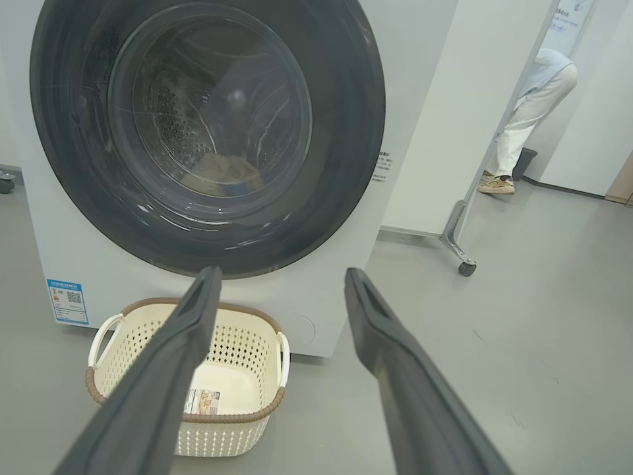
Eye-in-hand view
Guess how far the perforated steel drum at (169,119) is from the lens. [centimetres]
46.2 cm
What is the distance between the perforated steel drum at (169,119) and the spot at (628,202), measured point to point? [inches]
182.6 in
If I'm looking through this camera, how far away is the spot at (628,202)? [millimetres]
3539 mm
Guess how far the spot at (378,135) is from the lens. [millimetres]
427 mm
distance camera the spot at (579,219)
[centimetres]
241.4 cm
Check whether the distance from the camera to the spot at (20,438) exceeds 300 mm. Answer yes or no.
yes
